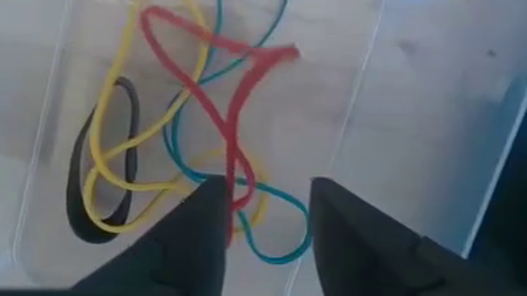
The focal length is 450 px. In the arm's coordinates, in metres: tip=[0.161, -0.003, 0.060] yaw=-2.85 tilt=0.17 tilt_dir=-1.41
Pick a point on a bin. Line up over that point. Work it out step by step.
Bin: at (476, 51)
Spot straight below the gripper: (250, 128)
Gap right in the image ≈ 0.092 m
Gap up in the image ≈ 0.032 m
Image right, in the arm's axes = (cos(yaw), sin(yaw)) = (cos(-2.85), sin(-2.85)) = (-0.958, -0.287)
Image up, in the arm's axes = (-sin(yaw), cos(yaw)) = (0.287, -0.958)
Move = gap right · image right + gap up · image up = 0.092 · (-0.958, -0.287) + 0.032 · (0.287, -0.958) = (-0.079, -0.057) m
New position = tip + move = (0.161, -0.003) + (-0.079, -0.057) = (0.082, -0.060) m
Distance to move = √((-0.079)² + (-0.057)²) = 0.097 m
Lined up before moving (within 0.02 m)? 0.097 ≥ 0.02, so no
